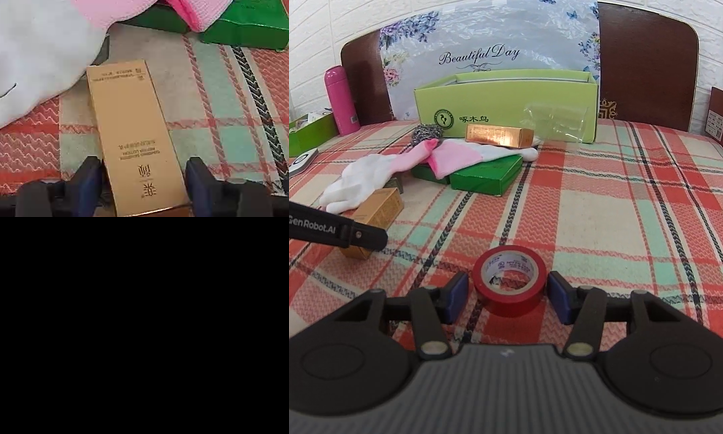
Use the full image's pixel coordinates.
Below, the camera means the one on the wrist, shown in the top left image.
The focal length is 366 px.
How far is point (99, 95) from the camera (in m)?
0.161
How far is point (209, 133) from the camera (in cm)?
18.7
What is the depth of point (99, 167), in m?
0.140
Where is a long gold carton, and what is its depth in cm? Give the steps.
Location: (137, 142)
Edge pixels: (101, 149), (169, 134)
Size in the image = √((169 − 101)² + (149 − 134)²) = 70 px
Real size ≈ 2.8 cm
Distance = focal length × real size / size in the image = 366 × 2.8 / 70 = 14.6 cm
